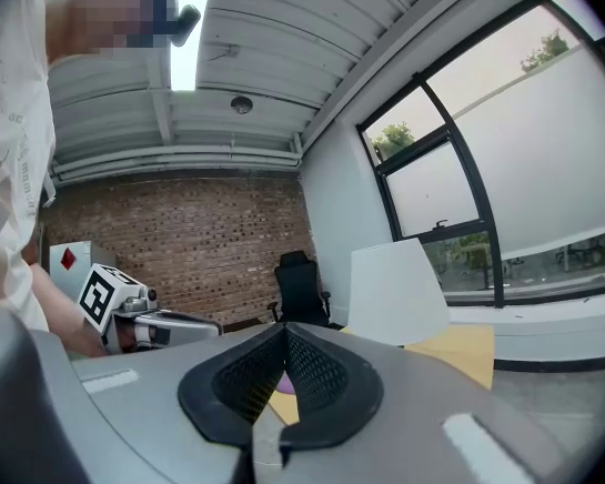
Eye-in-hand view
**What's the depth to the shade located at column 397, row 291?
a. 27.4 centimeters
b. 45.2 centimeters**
a

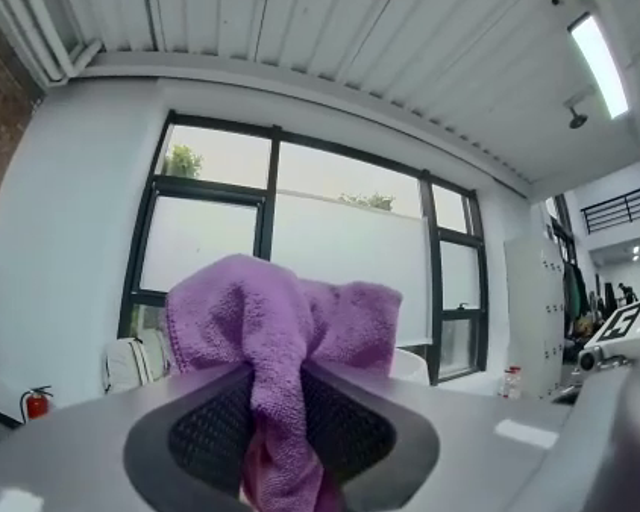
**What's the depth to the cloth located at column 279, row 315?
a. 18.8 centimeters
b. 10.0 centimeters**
b

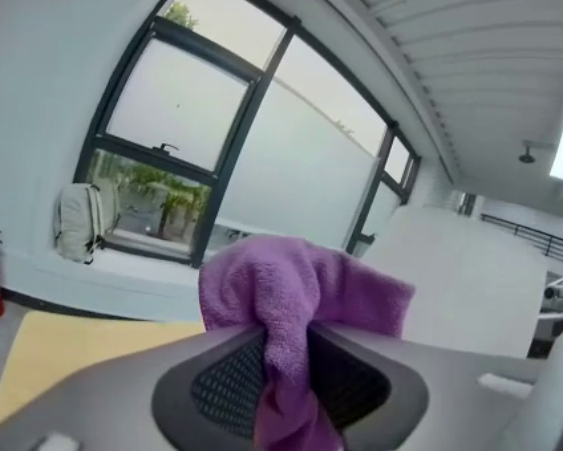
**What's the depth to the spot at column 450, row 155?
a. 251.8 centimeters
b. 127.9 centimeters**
a

